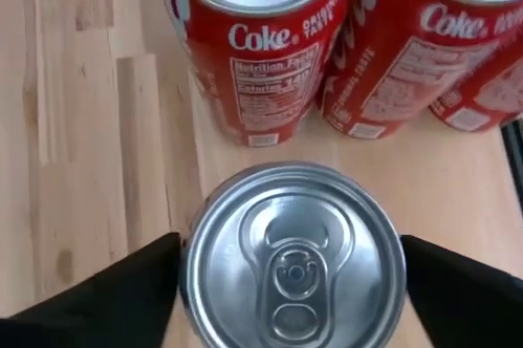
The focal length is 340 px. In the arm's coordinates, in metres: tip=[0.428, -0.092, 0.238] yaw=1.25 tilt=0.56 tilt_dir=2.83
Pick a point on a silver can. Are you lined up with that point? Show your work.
Silver can: at (290, 266)
Where the gripper would land: (298, 246)
Gap right in the image ≈ -0.004 m
Gap up in the image ≈ -0.007 m
Image right, in the arm's axes = (cos(yaw), sin(yaw)) = (cos(1.25), sin(1.25)) = (0.315, 0.949)
Image up, in the arm's axes = (-sin(yaw), cos(yaw)) = (-0.949, 0.315)
Move = gap right * image right + gap up * image up = -0.004 * (0.315, 0.949) + (-0.007) * (-0.949, 0.315) = (0.005, -0.006) m
Target = tip + move = (0.428, -0.092) + (0.005, -0.006) = (0.433, -0.098) m
Length of the move = sqrt(0.005^2 + (-0.006)^2) = 0.008 m
Lined up (within 0.02 m)? 0.008 < 0.02, so yes
